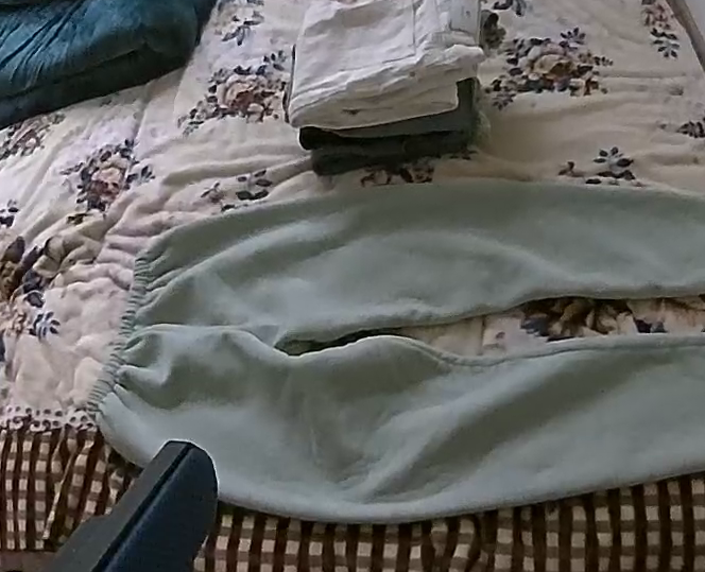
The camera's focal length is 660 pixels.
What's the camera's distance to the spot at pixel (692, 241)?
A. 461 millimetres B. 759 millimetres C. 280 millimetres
B. 759 millimetres
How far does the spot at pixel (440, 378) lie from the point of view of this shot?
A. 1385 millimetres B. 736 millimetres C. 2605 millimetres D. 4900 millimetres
B. 736 millimetres
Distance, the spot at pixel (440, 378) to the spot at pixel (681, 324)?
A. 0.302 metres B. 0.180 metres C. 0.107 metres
A. 0.302 metres
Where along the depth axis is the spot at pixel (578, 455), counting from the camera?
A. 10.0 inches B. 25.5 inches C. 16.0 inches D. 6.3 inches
B. 25.5 inches
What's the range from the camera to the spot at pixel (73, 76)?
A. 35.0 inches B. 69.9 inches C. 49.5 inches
C. 49.5 inches
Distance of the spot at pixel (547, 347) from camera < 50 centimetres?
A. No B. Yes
A. No
